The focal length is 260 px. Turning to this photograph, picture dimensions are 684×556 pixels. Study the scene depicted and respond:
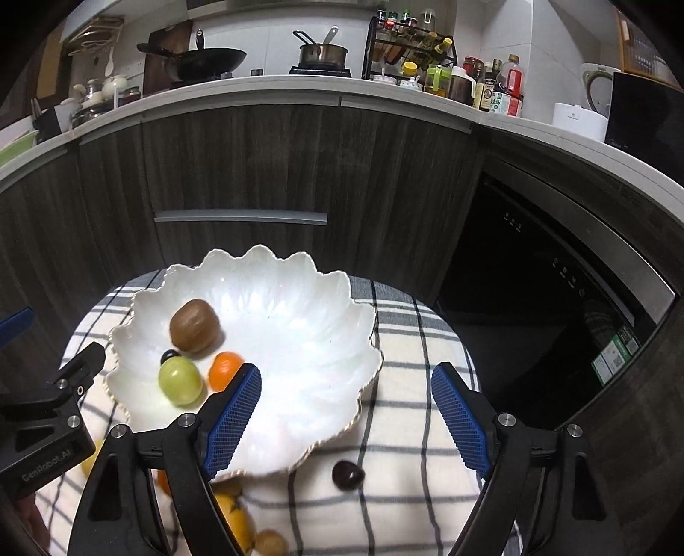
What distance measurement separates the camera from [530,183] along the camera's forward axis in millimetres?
408

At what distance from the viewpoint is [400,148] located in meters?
0.61

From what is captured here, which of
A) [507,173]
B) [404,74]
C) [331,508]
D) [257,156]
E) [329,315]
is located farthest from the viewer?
[404,74]

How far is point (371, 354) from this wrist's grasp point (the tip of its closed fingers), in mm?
112

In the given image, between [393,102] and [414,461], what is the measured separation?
28.20 inches

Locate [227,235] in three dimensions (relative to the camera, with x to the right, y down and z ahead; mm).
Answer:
(-369, -187, 751)

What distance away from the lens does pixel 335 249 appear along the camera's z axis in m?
0.81

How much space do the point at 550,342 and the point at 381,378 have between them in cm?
34.0

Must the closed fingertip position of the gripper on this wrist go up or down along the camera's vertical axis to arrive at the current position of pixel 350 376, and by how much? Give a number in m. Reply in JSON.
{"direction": "down", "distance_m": 0.042}

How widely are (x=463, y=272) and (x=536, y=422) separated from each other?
477 mm

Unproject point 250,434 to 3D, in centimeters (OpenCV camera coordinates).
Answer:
(-9.0, 13.3, 21.3)

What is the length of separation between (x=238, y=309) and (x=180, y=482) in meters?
0.30

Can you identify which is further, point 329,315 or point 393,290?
point 393,290

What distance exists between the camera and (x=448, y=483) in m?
0.19

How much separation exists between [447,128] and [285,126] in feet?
1.40

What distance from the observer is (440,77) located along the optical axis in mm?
545

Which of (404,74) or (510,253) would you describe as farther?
(404,74)

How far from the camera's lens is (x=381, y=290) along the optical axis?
1.351 feet

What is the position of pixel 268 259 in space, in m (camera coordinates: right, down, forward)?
(-0.102, -0.047, 0.338)

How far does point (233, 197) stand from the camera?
2.230 feet

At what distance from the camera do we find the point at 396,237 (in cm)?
78.4

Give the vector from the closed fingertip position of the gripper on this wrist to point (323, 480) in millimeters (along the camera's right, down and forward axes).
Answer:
(-21, 131, 65)

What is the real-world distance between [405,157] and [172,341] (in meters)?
0.67

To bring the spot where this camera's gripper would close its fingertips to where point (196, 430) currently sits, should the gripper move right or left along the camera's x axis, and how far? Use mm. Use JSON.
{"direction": "left", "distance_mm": 48}

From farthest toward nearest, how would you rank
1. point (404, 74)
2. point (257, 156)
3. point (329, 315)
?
point (404, 74)
point (257, 156)
point (329, 315)

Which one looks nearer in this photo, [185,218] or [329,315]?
[329,315]

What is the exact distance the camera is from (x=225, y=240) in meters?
0.76
